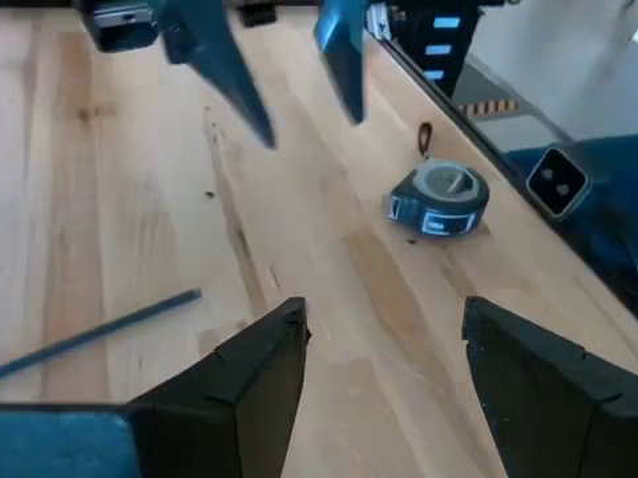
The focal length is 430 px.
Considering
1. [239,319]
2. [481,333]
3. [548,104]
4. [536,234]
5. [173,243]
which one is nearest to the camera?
[481,333]

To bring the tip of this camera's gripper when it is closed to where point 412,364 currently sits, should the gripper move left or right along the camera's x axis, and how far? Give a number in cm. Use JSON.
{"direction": "right", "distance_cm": 3.4}

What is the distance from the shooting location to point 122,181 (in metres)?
0.319

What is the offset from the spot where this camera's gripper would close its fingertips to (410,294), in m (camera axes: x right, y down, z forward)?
(0.039, 0.015, 0.161)

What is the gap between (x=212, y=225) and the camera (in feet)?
0.969

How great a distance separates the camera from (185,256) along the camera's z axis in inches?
10.82

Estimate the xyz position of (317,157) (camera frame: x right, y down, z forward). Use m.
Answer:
(-0.001, -0.067, 0.357)

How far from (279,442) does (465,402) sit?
6.87 inches

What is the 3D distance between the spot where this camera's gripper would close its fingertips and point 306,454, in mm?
124

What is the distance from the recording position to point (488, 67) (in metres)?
2.235

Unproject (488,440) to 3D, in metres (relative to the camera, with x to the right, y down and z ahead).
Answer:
(0.086, 0.102, 0.210)

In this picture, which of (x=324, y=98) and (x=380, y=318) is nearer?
(x=380, y=318)

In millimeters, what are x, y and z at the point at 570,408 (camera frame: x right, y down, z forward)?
(38, 25, 61)

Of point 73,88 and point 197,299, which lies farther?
point 73,88

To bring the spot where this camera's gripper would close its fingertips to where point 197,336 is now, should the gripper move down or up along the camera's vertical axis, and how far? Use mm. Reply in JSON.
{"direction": "down", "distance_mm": 33}

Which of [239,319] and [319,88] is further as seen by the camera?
[319,88]

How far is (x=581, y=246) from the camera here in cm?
31.0

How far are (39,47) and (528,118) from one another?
1.947m

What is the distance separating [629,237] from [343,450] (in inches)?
9.53

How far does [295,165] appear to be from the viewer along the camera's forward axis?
0.348 metres

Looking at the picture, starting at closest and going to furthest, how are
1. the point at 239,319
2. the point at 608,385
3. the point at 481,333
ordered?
the point at 608,385 → the point at 481,333 → the point at 239,319

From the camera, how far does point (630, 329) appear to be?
0.868 ft

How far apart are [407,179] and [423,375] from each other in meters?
0.135

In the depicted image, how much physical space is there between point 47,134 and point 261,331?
34.4cm

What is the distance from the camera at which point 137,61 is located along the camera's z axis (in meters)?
0.438

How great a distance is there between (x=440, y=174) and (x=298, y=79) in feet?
0.702

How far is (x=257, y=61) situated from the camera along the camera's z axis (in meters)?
0.461
